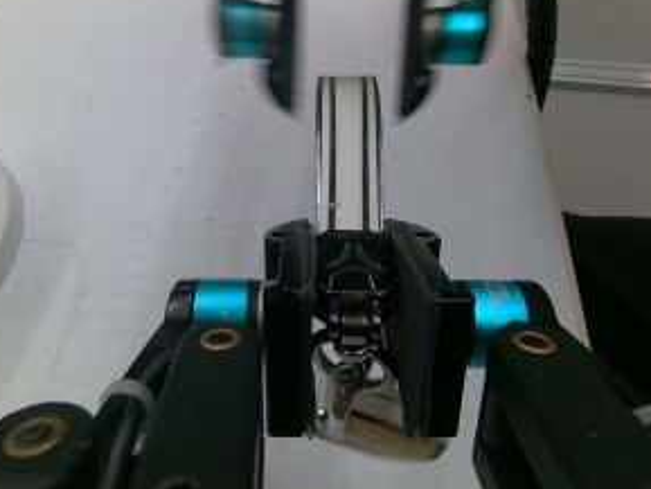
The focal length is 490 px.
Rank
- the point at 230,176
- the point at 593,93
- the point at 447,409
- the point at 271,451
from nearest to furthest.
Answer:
the point at 447,409, the point at 271,451, the point at 230,176, the point at 593,93

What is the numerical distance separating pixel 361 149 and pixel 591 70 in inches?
51.08

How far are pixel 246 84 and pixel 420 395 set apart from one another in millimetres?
306

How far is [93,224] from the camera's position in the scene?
288 millimetres

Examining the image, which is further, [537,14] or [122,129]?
[122,129]

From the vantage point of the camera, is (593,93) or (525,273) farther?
(593,93)

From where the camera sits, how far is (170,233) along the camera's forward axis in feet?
0.930

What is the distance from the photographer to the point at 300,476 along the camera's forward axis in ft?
0.714

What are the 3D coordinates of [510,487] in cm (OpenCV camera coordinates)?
(2.6, 3.5, 7.1)

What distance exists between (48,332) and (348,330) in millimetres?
222

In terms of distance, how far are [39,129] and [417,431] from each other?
13.54 inches

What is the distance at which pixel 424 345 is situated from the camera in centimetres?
8.0

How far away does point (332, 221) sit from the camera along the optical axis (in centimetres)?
11.1

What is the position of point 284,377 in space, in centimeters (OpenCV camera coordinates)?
(-0.7, 2.2, 7.9)

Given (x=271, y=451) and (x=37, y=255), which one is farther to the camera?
(x=37, y=255)

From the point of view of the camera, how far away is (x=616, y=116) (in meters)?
1.133

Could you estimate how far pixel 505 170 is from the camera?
0.990ft

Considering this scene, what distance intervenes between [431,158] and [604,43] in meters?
1.203

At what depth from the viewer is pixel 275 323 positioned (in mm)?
78

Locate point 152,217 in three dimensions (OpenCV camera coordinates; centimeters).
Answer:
(-10.5, -1.6, 28.9)

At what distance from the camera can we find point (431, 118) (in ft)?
1.062

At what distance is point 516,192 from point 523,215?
16mm

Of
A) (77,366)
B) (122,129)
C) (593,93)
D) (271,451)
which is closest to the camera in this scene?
(271,451)
